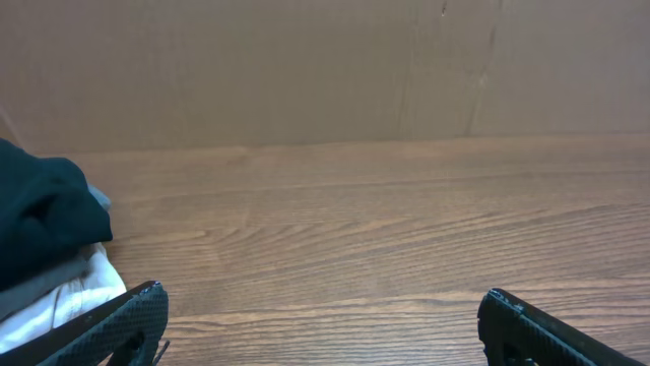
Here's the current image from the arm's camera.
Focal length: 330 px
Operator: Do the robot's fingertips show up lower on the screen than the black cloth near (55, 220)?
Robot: yes
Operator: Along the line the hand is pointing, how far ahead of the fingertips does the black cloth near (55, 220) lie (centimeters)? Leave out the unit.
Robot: 13.0
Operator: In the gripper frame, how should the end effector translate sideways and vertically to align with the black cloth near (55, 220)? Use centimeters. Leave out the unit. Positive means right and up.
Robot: (-19.6, -5.6)
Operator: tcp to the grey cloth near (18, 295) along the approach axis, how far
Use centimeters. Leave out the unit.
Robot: 10.5
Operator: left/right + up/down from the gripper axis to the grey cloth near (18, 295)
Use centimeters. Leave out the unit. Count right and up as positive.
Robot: (-22.1, -10.4)
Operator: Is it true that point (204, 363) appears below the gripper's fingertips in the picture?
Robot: yes
